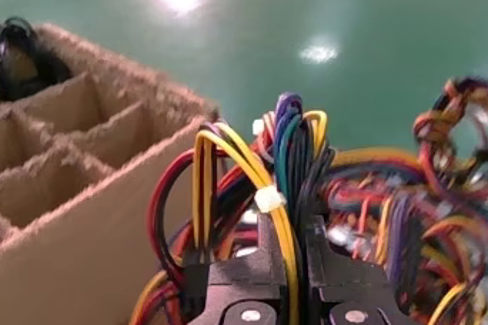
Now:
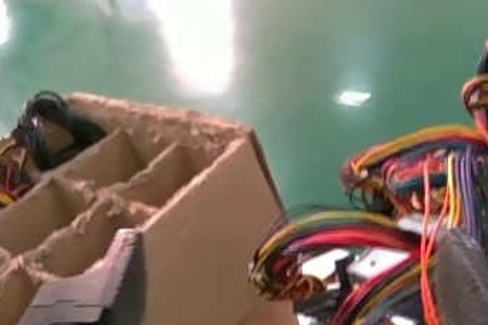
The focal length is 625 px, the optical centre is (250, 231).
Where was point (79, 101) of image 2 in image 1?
[49, 34]
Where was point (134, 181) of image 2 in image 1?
[93, 134]
